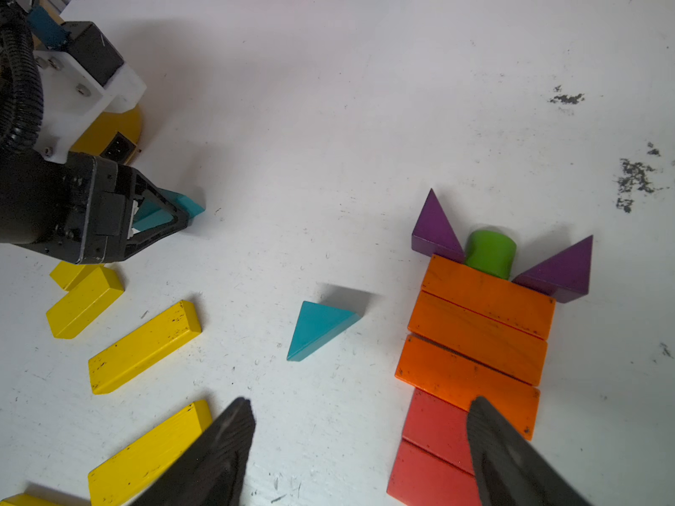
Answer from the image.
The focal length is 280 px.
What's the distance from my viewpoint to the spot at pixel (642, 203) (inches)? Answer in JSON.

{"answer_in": 8.1}

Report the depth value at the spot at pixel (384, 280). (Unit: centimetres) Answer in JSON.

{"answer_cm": 23.5}

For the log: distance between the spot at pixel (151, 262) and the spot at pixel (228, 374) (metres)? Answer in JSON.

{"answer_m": 0.138}

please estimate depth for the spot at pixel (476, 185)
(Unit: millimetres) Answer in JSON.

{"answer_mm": 243}

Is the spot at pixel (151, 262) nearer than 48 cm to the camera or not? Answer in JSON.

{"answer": true}

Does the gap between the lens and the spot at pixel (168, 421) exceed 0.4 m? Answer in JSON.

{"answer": false}

